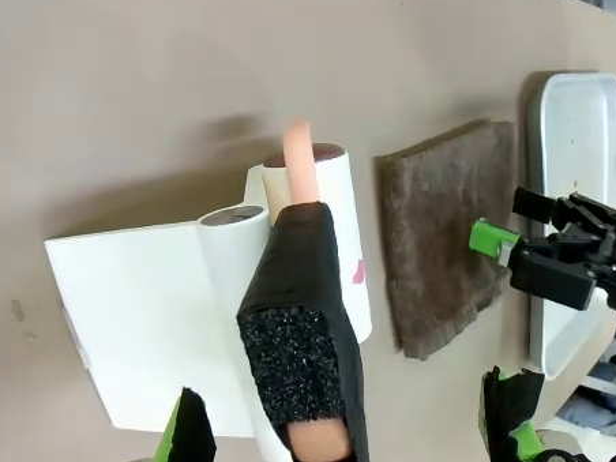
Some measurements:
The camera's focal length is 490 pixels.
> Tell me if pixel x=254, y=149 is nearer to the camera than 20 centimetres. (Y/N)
N
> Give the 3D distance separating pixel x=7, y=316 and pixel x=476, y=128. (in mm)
Around 353 millimetres.
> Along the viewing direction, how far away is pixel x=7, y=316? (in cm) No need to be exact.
Roughly 19 centimetres.
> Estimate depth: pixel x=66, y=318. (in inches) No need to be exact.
8 inches or so.
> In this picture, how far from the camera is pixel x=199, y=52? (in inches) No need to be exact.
I'd say 9 inches.
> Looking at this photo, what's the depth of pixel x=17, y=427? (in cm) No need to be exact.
Depth: 20 centimetres.
